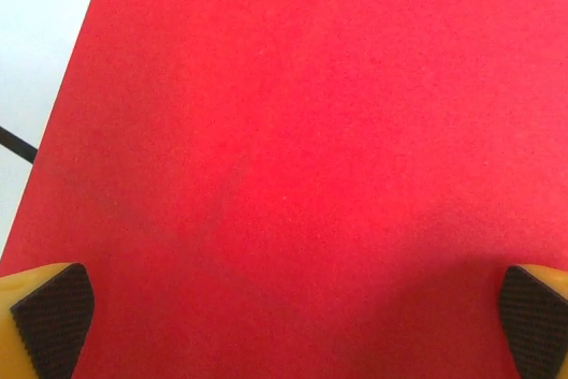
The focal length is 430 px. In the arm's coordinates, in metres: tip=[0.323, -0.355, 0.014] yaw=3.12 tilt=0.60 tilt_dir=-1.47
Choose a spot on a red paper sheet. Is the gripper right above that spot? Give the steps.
Red paper sheet: at (310, 139)
Where the gripper would land: (297, 279)
Error right in the picture ≈ 0.003 m
Error up in the picture ≈ 0.033 m
Picture right, in the arm's axes = (cos(yaw), sin(yaw)) = (cos(3.12), sin(3.12)) = (-1.000, 0.022)
Picture up, in the arm's axes = (-sin(yaw), cos(yaw)) = (-0.022, -1.000)
Move = error right * picture right + error up * picture up = 0.003 * (-1.000, 0.022) + 0.033 * (-0.022, -1.000) = (-0.004, -0.033) m
New position = tip + move = (0.323, -0.355) + (-0.004, -0.033) = (0.319, -0.388) m
Length of the move = sqrt((-0.004)^2 + (-0.033)^2) = 0.033 m
Lined up (within 0.02 m)? 0.033 >= 0.02, so no
